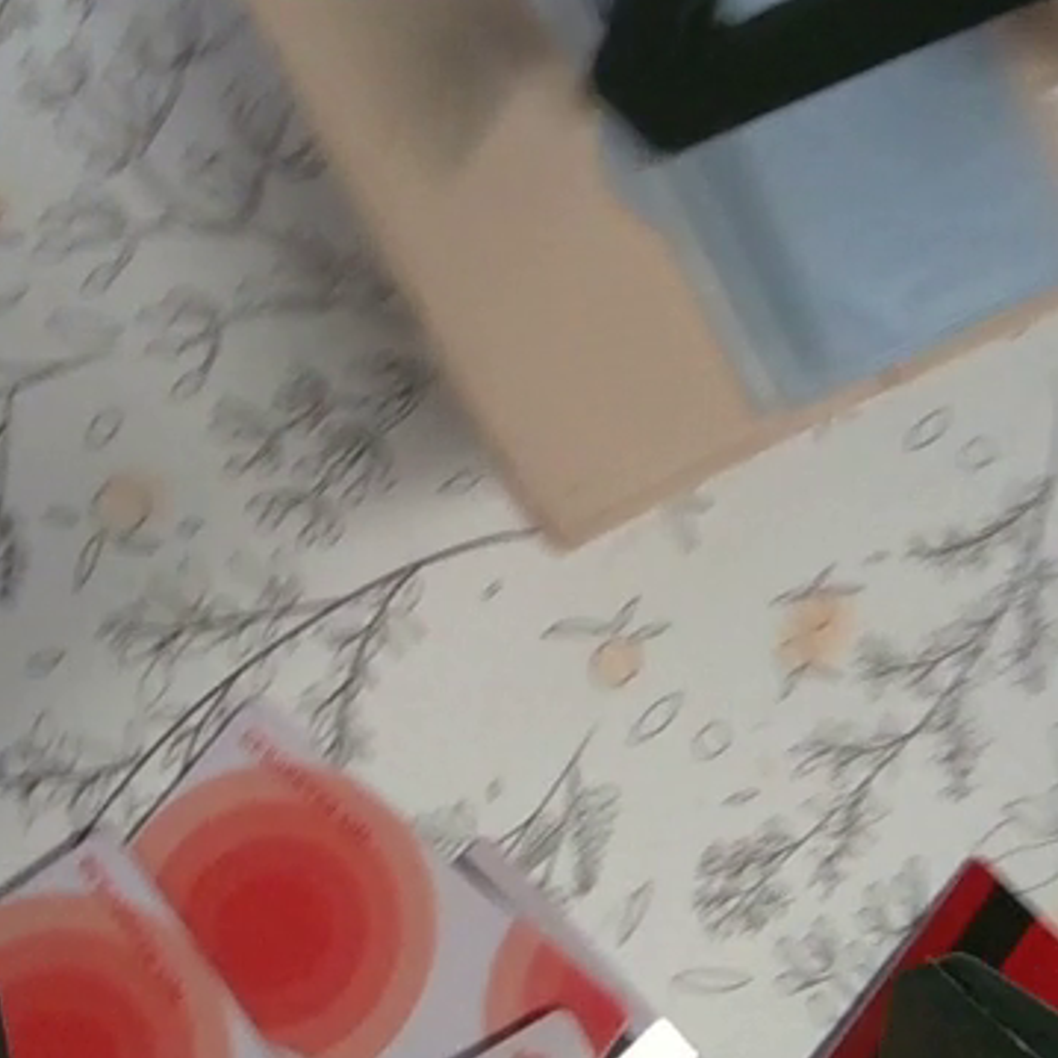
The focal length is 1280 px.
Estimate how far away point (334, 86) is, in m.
0.193
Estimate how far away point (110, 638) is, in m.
0.210
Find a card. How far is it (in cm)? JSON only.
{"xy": [381, 968], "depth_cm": 21.1}
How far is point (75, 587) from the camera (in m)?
0.209
